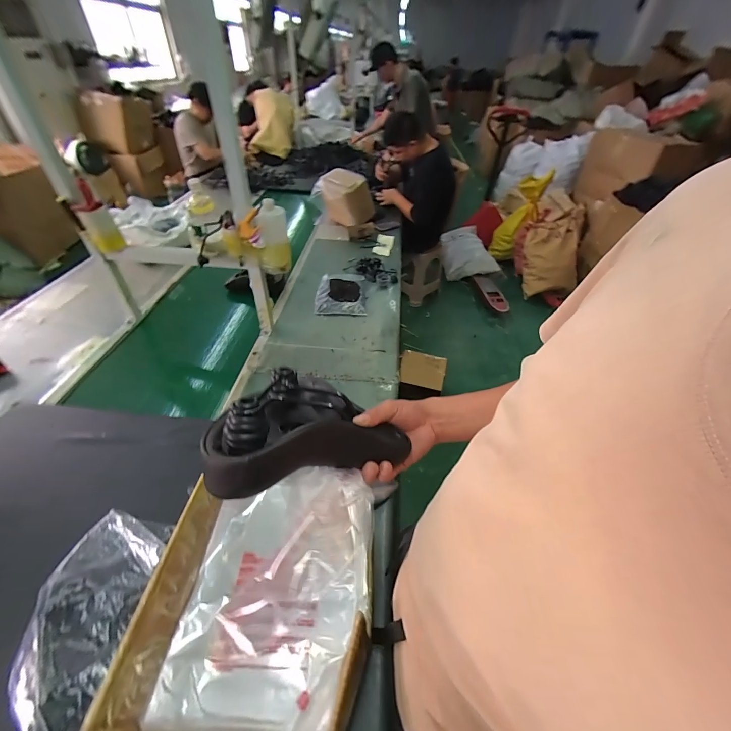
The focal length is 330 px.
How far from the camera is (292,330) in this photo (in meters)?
1.268

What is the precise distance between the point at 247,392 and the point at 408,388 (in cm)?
84.6

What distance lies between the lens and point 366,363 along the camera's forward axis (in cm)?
118.1

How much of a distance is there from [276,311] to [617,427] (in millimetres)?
1453

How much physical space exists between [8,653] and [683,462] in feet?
4.737

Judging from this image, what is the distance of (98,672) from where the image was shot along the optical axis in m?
0.511

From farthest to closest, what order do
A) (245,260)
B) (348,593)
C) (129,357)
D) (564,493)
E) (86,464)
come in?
(129,357)
(245,260)
(86,464)
(348,593)
(564,493)

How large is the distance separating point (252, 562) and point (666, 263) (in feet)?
2.492

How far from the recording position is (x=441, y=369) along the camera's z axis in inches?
72.18

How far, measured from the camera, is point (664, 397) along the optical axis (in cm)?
16.9

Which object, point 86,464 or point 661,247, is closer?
point 661,247

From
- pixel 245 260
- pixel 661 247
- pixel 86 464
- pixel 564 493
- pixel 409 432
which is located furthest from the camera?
pixel 245 260

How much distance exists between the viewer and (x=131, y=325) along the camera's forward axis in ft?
4.259

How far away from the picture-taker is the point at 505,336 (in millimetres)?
2423

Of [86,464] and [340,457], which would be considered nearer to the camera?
[340,457]

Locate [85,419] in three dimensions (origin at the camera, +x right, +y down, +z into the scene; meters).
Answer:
(-0.804, 0.156, 0.959)

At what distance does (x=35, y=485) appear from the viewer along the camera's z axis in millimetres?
819

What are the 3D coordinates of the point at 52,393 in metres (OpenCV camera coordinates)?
(-0.965, 0.086, 1.028)

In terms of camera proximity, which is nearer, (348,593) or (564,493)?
(564,493)

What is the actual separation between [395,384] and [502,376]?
53.76 inches

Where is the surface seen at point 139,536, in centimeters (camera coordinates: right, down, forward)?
(-44.6, 33.8, 65.9)

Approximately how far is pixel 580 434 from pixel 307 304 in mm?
1291

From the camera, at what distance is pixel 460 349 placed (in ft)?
7.673
